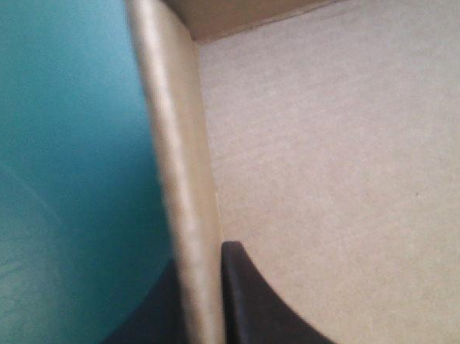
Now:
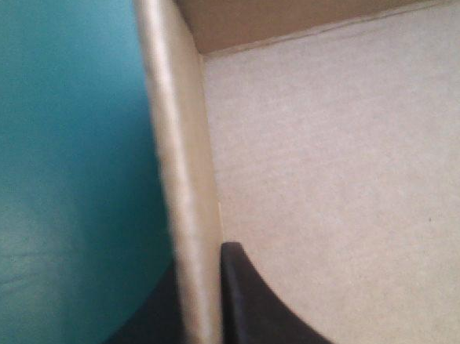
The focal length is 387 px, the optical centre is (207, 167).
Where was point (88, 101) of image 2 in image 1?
[73, 110]
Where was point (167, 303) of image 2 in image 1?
on the gripper
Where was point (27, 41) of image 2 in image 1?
[24, 66]
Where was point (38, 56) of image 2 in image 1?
[32, 76]
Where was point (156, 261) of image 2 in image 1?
[133, 236]
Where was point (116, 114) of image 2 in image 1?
[96, 119]
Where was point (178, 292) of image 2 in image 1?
on the gripper
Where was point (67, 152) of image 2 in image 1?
[57, 151]
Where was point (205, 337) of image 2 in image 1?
moved
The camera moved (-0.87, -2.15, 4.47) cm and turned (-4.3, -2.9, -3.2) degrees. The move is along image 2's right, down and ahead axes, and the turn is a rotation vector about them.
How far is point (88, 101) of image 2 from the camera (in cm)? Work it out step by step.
Same point in image 1: (73, 110)
Lens distortion: small
With the camera's turn undone = (73, 110) rotated by (4.3, 2.9, 3.2) degrees = (97, 74)
Shift in y = 74 - 101 = -27 px
Pixels from centre = 74 - 167 = -93 px
Depth = (focal length * move down - pixels from centre * move ahead) / shift = (387 * (-2.15) - (-93) * 4.47) / (-27) = (-832.05 - (-415.71)) / (-27) = -416.34 / (-27) = 15.4 cm
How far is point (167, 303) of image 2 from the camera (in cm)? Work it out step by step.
Same point in image 1: it moves with the camera, so can't triangulate
Depth: about 8.2 cm
